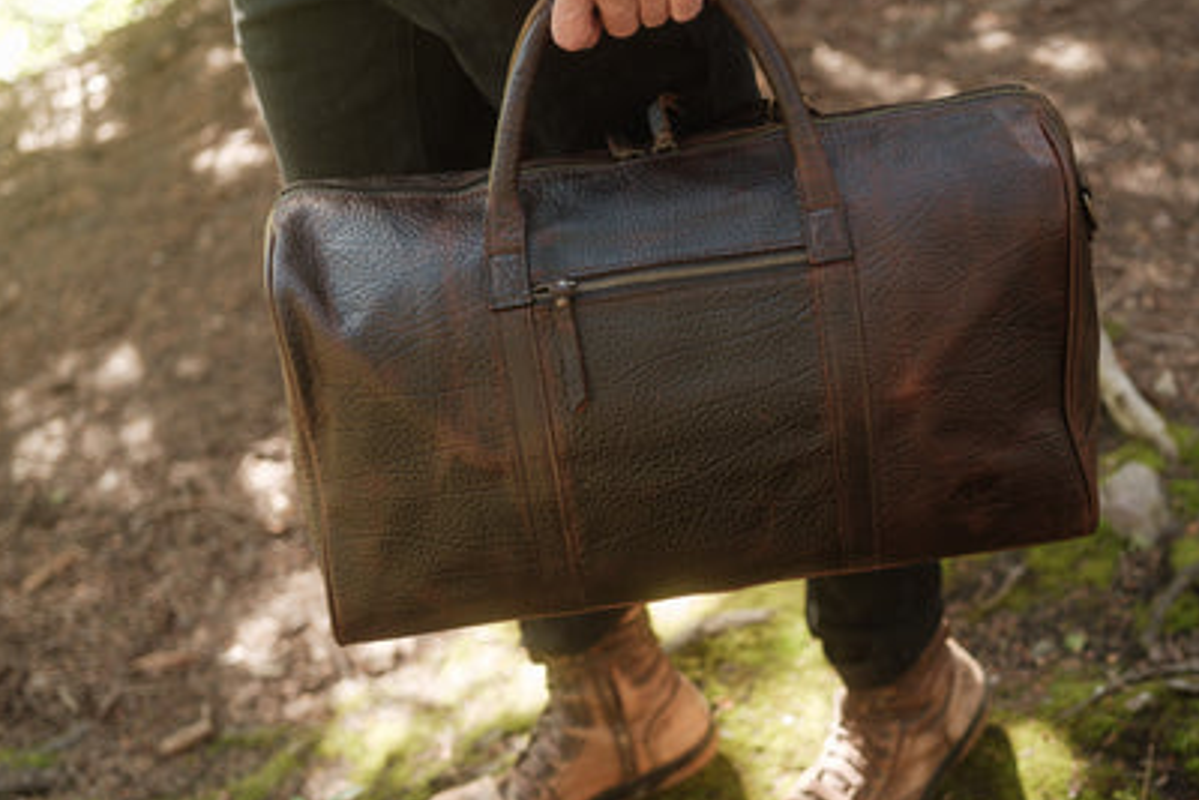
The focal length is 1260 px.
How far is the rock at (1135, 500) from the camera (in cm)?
274.2
